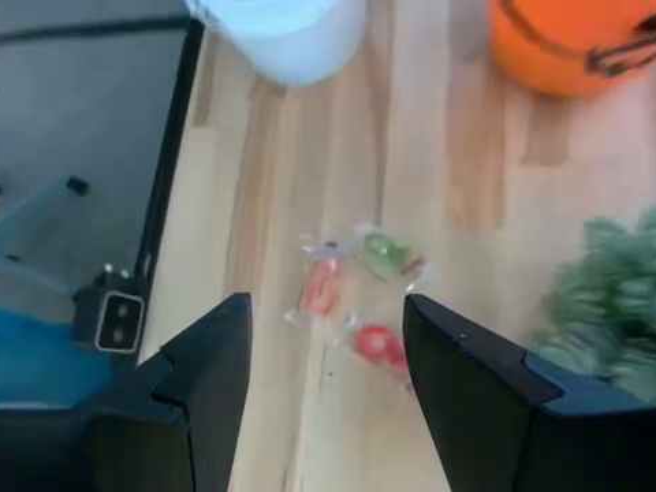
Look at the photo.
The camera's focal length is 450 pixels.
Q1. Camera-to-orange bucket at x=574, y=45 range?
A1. 24.9 centimetres

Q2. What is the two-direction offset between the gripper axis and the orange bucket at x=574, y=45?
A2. 14.7 centimetres right, 7.3 centimetres up

